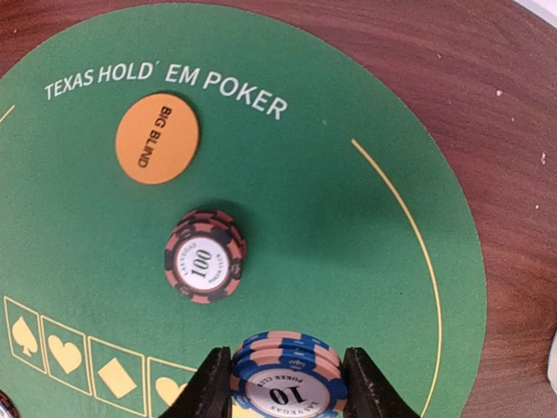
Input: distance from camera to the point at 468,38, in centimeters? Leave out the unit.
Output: 15.0
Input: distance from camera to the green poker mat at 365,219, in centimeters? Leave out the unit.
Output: 15.1
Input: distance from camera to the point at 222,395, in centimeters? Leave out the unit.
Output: 7.2
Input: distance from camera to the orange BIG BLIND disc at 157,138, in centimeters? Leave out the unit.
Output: 14.5
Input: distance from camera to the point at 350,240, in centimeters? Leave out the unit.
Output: 15.1
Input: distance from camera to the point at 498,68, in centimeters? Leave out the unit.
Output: 15.1
